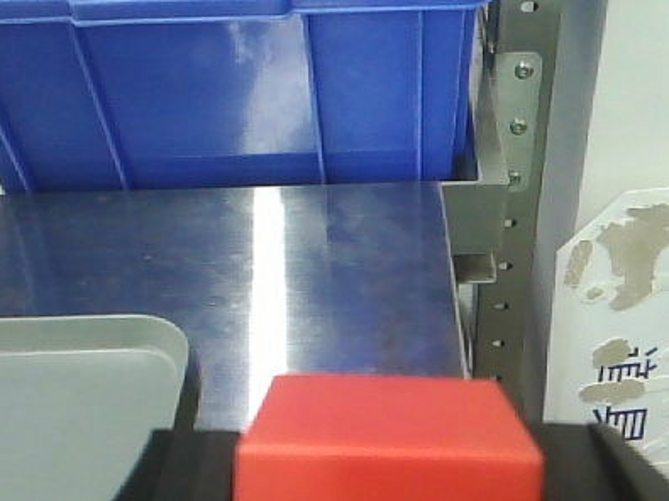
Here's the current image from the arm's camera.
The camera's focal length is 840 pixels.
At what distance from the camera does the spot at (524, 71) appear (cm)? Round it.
About 67 centimetres from the camera.
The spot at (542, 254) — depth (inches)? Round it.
Maybe 36 inches.
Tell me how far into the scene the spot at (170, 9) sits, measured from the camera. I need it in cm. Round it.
The camera is 47 centimetres from the spot at (170, 9).
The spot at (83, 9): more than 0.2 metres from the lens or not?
yes
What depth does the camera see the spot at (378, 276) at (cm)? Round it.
About 48 centimetres from the camera.
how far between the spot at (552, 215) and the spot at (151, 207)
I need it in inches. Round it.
It's about 19 inches.
